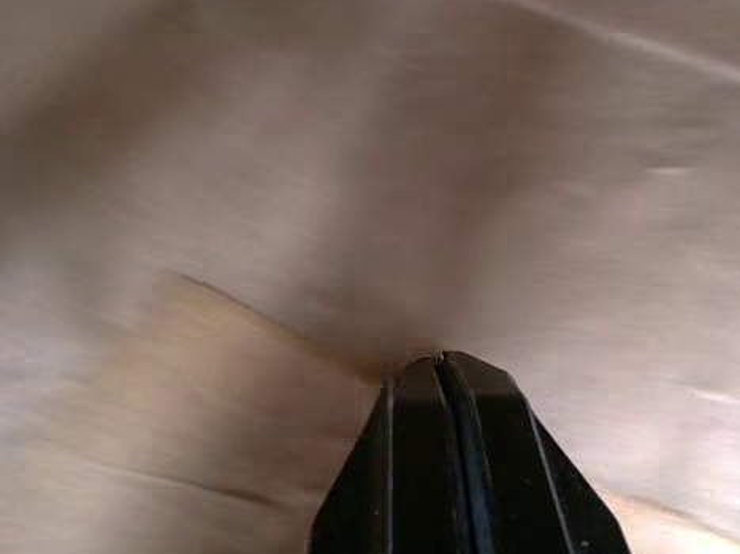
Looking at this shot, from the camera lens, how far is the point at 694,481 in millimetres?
95

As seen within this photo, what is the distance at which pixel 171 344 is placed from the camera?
9.5 centimetres

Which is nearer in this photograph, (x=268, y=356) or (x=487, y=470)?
(x=487, y=470)

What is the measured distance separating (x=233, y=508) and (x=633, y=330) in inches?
2.72

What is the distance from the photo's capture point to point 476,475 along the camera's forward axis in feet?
0.212

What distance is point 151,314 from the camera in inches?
3.82

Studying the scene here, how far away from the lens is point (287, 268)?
0.101 metres

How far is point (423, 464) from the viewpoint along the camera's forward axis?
0.216ft

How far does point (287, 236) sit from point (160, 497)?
0.044 metres

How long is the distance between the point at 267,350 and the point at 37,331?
0.112 feet

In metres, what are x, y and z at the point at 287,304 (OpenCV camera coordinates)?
(-0.013, 0.004, 0.099)

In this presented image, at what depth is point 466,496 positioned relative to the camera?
6.4 cm

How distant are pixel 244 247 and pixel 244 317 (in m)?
0.012

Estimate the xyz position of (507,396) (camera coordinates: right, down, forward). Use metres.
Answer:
(0.017, 0.014, 0.075)

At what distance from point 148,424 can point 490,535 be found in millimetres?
54

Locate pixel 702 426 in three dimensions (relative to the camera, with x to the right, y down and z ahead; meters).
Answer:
(0.054, 0.024, 0.098)

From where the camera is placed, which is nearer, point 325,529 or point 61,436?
point 325,529

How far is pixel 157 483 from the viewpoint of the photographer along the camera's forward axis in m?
0.086

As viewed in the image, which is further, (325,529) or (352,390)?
(352,390)

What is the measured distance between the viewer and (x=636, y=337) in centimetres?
10.2

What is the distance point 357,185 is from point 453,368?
0.130 ft
